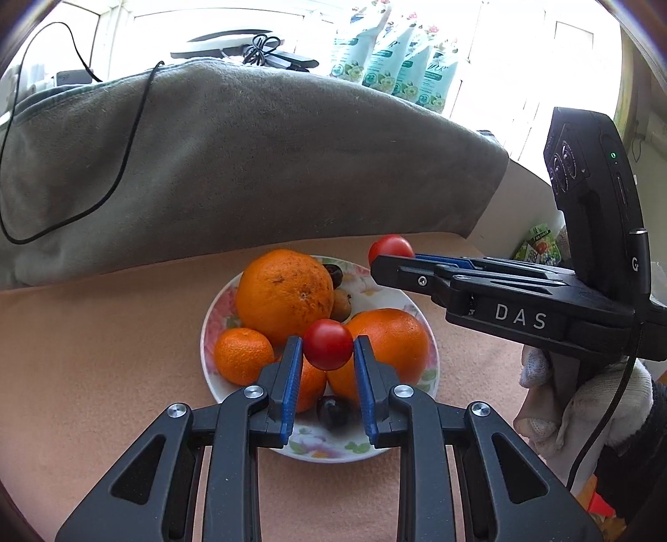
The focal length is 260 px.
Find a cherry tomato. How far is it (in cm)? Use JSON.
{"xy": [327, 341], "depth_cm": 11.4}
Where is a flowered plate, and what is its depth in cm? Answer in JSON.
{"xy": [311, 443], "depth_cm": 12.7}
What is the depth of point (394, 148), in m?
0.242
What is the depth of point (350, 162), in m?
0.233
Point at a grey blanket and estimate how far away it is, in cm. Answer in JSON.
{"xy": [241, 156], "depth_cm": 17.7}
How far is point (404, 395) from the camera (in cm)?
7.5
